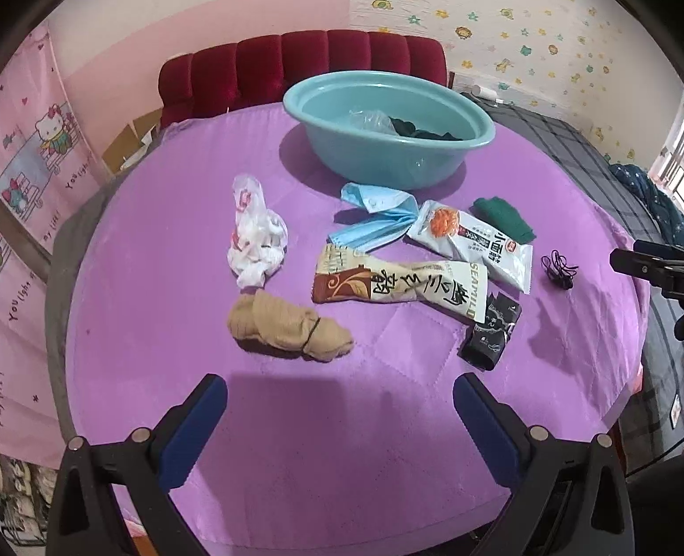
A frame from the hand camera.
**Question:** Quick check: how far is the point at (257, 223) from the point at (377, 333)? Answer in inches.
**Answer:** 5.4 in

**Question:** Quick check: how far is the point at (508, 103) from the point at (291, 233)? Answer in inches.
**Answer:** 65.1 in

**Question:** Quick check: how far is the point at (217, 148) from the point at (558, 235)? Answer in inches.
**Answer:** 20.6 in

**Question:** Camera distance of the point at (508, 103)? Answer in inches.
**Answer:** 43.9 in

